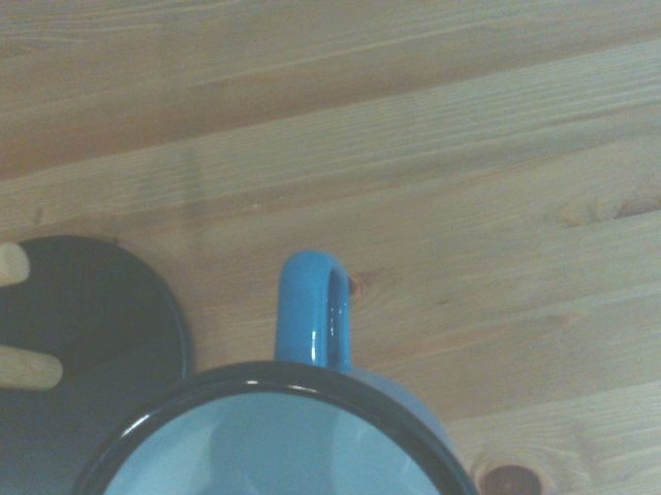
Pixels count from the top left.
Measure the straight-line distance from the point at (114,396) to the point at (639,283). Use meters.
0.299 meters

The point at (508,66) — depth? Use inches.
15.4 inches

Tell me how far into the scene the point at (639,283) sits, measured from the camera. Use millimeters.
355 millimeters

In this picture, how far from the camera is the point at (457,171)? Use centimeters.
37.6 centimeters

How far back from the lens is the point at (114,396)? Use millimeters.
343 millimeters

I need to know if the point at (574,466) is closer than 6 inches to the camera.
no

